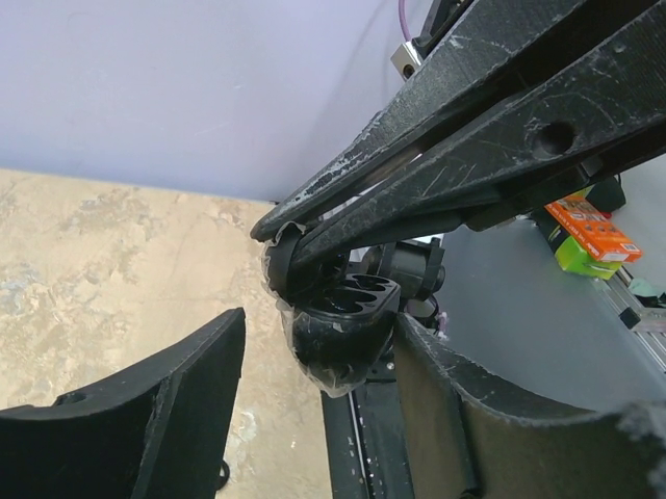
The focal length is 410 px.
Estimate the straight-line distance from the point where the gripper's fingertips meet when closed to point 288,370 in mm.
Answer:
342

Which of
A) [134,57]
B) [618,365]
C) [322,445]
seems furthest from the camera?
[618,365]

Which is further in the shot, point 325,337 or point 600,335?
point 600,335

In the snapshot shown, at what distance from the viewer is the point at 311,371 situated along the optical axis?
11.1 centimetres

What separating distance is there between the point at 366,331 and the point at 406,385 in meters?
0.019

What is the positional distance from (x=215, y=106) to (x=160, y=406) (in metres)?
0.623

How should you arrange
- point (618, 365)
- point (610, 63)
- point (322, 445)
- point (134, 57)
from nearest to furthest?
point (610, 63) → point (322, 445) → point (134, 57) → point (618, 365)

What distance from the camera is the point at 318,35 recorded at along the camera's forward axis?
57.5 cm

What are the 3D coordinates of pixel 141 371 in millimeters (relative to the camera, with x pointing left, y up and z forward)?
(43, -26, 87)

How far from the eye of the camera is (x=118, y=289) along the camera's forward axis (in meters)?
0.487

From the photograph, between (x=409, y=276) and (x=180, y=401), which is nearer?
(x=180, y=401)

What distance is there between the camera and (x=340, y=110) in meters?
0.654

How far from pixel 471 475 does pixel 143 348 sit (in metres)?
0.451

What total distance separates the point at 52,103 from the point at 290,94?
0.347 meters

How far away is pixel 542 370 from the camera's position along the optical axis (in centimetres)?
56.4

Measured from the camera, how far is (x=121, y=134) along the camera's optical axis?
2.066 ft

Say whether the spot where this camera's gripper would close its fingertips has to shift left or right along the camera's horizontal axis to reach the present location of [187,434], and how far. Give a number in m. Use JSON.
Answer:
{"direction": "left", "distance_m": 0.026}

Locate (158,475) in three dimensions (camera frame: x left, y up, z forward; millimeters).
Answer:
(34, -42, 75)

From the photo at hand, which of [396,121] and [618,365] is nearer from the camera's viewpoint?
[396,121]

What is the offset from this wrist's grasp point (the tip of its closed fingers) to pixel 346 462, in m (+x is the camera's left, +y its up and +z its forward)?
(-0.015, -0.188, 0.260)

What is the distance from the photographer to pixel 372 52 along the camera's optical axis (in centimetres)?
60.1

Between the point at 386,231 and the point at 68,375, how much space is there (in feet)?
1.341

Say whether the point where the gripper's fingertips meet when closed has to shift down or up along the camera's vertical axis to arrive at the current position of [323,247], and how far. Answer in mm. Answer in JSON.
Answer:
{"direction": "up", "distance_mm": 26}

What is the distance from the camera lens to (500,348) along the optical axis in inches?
22.62

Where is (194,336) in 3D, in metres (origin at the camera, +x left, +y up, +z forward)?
(0.040, -0.023, 0.111)

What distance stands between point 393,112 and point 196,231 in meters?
0.544

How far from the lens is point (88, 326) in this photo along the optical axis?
0.441 m
